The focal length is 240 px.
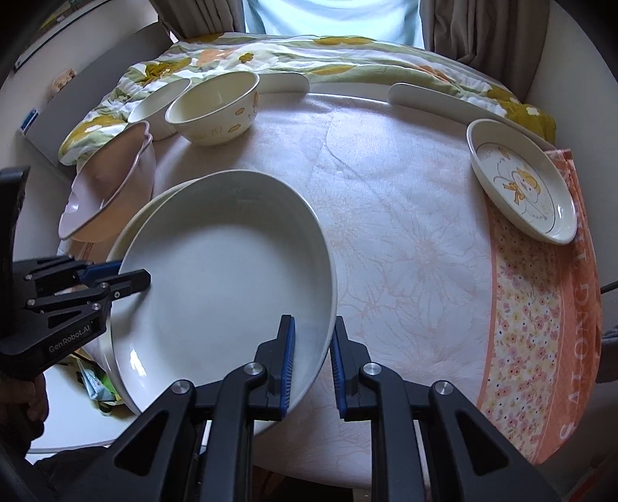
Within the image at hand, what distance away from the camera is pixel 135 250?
15.6 cm

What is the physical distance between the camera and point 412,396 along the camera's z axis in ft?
0.218

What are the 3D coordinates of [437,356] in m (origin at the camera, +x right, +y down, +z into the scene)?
(0.090, 0.065, 0.142)

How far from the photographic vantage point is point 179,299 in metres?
0.155

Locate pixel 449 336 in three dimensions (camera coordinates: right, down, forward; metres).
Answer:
(0.101, 0.053, 0.145)

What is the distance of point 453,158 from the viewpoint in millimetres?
203

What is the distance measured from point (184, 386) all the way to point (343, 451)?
12.4 centimetres

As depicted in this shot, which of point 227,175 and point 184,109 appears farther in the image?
point 184,109

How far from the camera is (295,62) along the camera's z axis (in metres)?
0.638

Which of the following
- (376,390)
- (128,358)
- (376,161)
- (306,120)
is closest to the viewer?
(376,390)

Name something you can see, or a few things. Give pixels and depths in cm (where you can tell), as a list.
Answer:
- flower-patterned quilt (347, 58)
- table (406, 216): 18.3 cm
- tabletop (406, 239): 17.6 cm
- pale floral cloth (541, 347)

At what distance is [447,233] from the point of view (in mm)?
174

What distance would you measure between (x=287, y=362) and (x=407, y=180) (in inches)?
7.42

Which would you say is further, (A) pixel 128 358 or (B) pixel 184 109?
(B) pixel 184 109

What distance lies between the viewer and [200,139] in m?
0.210

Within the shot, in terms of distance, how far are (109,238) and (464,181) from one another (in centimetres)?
39.3

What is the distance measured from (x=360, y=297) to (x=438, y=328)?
0.207 ft

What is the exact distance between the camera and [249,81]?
8.19 inches
